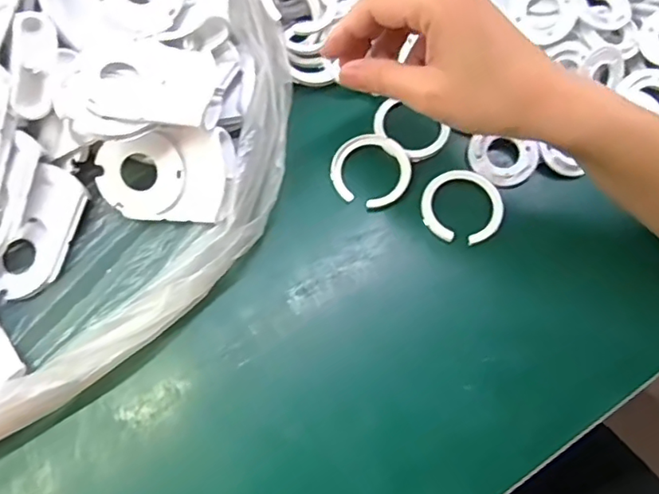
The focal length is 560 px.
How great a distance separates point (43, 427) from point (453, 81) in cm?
30.0

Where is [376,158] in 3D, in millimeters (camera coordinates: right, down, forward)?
(31, -59, 371)

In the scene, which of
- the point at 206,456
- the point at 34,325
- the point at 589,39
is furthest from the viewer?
the point at 589,39

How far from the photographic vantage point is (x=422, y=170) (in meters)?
0.368

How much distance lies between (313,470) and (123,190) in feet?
0.668

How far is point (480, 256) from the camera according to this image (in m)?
0.352

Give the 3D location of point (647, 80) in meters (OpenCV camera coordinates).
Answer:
(0.217, -0.114, 0.380)

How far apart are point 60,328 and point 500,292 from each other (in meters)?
0.270

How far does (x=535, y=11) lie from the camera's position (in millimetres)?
382

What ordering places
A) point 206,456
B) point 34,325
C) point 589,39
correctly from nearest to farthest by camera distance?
1. point 206,456
2. point 34,325
3. point 589,39

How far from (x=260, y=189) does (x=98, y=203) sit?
0.351ft

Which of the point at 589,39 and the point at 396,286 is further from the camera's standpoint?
the point at 589,39

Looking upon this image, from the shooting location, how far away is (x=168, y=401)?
32.1 cm

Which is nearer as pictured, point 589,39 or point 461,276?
point 461,276

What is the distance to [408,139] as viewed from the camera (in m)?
0.379

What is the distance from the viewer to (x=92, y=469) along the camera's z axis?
0.309m

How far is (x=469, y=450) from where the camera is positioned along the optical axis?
1.021 feet

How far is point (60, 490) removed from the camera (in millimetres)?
306

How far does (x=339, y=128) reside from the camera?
1.261ft

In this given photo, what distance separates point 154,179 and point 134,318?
0.087 metres

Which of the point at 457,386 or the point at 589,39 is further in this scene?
the point at 589,39

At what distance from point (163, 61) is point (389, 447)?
26.6cm

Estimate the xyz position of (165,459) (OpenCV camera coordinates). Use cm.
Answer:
(-9.1, 11.7, 30.8)
